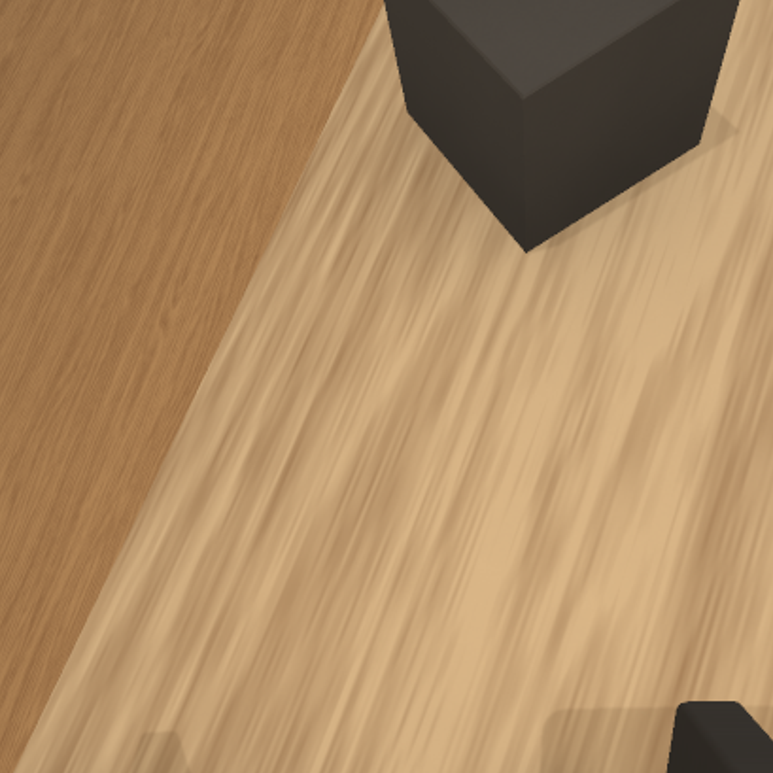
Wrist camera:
Q1. Check the wrist cam and decide if the hand goes up or down to aim at the block.
A1. Up.

Q2. Check the wrist cam and decide if the hand goes up or down to aim at the point at (x=316, y=154).
A2. Up.

Q3. Check the wrist cam and decide if the hand goes up or down to aim at the point at (x=537, y=17).
A3. Up.

Q4. Is the block rightward of where the gripper currently is?
A4. Yes.

Q5. How should I move, left or right, to get my gripper in line with the point at (x=537, y=17)?
A5. Right.

